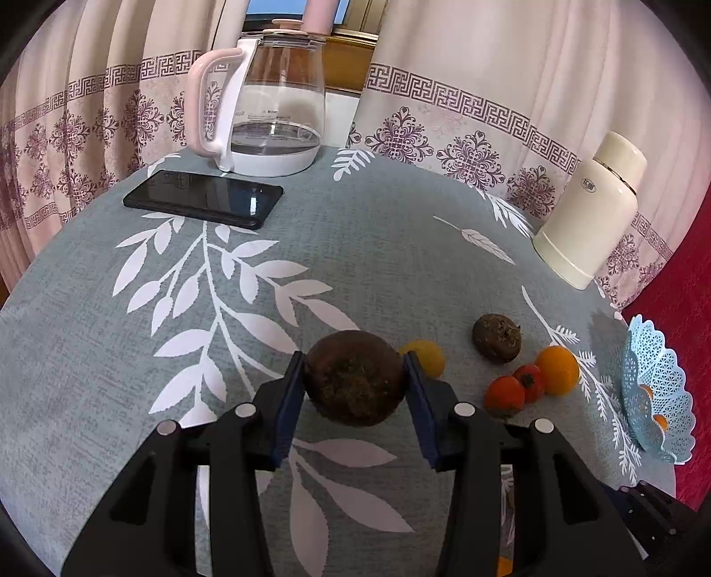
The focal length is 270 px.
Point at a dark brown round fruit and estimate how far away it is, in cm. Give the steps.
Pixel: (354, 381)
Edge pixels: (305, 378), (404, 378)
Size in the image = 404 - 305 = 99 px
Physical size ≈ 4.0 cm
Distance from the camera = focal length × physical size / size in the image = 270 × 4.0 / 99 = 10.9 cm
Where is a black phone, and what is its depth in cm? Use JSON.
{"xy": [230, 201], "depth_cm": 23.0}
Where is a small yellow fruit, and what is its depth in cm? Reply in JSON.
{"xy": [428, 351], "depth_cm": 15.1}
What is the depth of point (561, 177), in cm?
44.5
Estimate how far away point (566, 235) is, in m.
0.304
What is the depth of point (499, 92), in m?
0.355
